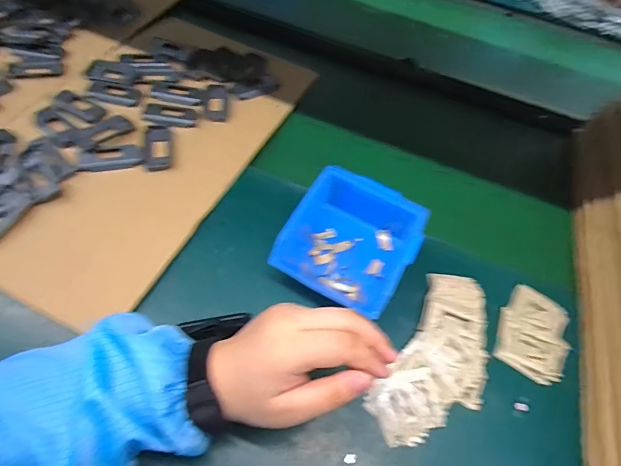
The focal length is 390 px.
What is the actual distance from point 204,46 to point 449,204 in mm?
446

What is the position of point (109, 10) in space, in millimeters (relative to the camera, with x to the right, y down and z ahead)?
(-329, -364, 627)

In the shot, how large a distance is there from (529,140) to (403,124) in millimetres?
220

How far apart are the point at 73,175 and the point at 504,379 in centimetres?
52.6

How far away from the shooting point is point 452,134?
2.441ft

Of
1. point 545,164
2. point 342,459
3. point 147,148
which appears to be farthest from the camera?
point 545,164

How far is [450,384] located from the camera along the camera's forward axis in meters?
0.383

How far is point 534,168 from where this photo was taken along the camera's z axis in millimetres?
704

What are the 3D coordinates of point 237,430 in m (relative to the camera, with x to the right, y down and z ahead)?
(-0.059, 0.160, 0.314)

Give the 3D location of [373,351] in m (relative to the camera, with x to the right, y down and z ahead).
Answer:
(0.045, 0.083, 0.276)

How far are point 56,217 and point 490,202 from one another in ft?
1.830

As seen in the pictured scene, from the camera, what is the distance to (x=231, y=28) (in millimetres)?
641

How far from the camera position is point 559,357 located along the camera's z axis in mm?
414

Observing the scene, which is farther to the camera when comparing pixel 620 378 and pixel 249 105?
pixel 249 105

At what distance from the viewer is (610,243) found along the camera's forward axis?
44.7 centimetres

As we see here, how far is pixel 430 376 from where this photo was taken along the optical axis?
15.14 inches

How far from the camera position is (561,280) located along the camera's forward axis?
0.504 m

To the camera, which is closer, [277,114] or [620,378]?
[620,378]

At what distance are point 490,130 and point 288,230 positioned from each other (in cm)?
51.6

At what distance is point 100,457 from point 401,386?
25.8 cm

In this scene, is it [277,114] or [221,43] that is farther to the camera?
[221,43]

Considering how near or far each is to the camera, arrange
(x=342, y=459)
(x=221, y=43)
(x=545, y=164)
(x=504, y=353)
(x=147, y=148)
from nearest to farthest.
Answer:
(x=342, y=459) → (x=504, y=353) → (x=147, y=148) → (x=221, y=43) → (x=545, y=164)

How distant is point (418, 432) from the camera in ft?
1.196
